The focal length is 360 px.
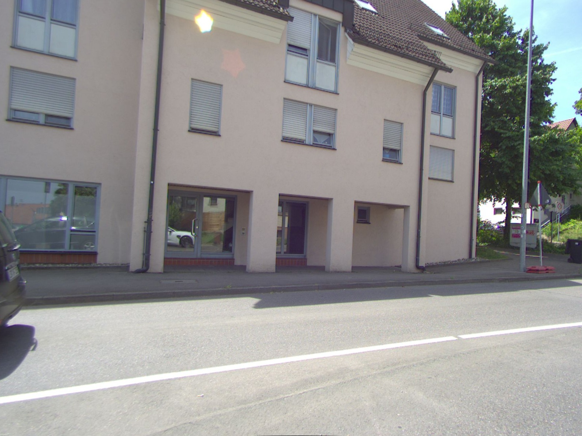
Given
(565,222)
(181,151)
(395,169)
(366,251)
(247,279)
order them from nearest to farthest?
(247,279) → (181,151) → (395,169) → (366,251) → (565,222)

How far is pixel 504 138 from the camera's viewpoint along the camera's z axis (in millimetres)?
16731

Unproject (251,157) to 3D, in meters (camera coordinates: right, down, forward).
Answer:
(-1.10, -1.63, 10.13)

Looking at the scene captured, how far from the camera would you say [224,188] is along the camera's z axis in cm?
1164

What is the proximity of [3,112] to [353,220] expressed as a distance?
430 inches

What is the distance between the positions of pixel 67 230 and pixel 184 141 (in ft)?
13.4

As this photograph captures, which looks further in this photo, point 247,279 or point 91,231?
point 91,231

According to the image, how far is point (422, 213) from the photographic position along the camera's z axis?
1264 centimetres

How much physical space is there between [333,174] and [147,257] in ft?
19.1

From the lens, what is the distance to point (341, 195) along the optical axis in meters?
11.3

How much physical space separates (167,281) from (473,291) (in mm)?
6619

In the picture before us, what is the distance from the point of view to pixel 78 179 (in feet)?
33.1

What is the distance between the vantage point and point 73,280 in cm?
720

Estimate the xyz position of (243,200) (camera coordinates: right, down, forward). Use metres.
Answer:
(-1.56, -0.58, 11.85)

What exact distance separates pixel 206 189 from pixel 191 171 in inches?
75.0

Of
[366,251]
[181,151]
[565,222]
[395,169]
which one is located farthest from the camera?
[565,222]

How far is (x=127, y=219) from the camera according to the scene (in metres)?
10.5

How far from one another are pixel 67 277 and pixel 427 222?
42.1 ft

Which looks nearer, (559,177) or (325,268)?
(325,268)

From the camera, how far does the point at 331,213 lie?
441 inches

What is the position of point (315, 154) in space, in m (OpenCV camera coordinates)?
(0.75, -1.88, 10.94)

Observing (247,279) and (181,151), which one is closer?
(247,279)

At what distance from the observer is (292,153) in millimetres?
10657
